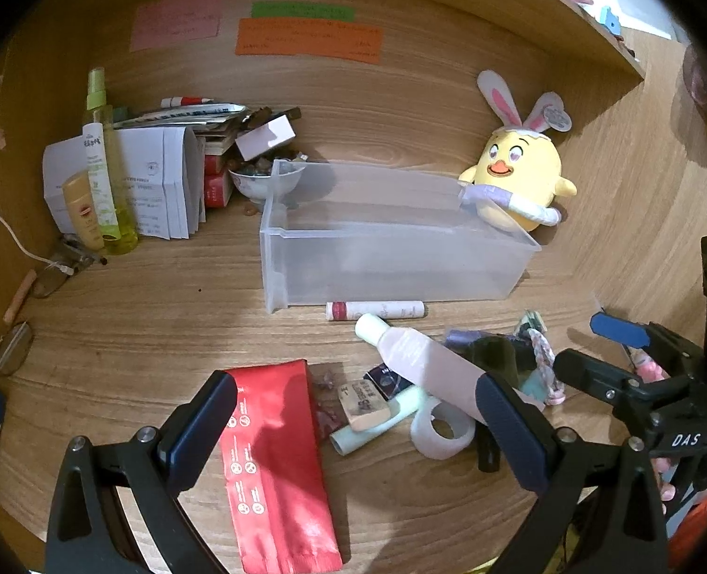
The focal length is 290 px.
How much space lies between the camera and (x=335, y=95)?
1.179ft

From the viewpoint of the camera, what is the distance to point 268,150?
1.083ft

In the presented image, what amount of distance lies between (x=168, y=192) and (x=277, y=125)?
0.515 feet

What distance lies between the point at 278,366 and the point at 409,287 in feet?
0.451

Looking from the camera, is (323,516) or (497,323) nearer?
(323,516)

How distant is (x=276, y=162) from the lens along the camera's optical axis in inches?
11.54

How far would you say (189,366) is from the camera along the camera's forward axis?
18.1 cm

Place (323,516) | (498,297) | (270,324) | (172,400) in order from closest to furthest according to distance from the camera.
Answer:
(323,516), (172,400), (270,324), (498,297)

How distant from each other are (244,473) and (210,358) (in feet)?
0.309

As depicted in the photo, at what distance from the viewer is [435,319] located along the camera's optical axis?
0.839 ft

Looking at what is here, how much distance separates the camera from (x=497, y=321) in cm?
26.4

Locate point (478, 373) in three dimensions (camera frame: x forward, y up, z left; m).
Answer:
(0.159, -0.053, -0.076)

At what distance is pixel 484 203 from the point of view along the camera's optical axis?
0.326 m

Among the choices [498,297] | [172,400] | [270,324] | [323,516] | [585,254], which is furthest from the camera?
[585,254]

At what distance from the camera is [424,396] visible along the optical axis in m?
0.177

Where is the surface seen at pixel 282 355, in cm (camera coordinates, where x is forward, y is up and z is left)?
(20.4, -5.0, 5.2)

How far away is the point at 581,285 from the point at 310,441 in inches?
17.59

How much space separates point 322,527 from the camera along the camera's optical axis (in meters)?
0.107

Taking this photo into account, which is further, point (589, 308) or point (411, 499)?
point (589, 308)

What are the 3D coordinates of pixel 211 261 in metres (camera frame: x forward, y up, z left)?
(0.271, 0.026, 0.146)

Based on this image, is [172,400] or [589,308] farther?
[589,308]

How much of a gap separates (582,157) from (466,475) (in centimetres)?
48.1

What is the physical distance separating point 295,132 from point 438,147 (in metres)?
0.239
